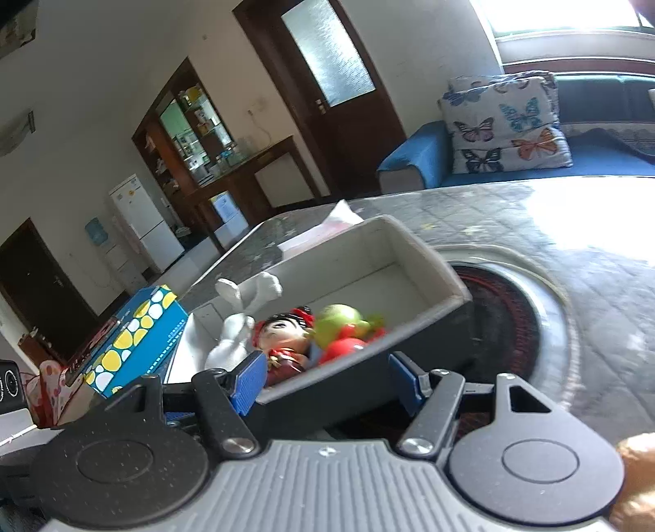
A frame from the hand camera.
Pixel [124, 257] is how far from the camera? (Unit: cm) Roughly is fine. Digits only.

359

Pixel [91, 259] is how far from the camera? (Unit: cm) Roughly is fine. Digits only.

333

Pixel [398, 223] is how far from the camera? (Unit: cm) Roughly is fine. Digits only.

31

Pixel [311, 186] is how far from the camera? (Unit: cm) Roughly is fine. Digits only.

254

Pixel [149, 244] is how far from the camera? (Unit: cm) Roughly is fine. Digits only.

358

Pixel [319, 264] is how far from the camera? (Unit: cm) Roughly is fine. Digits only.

36

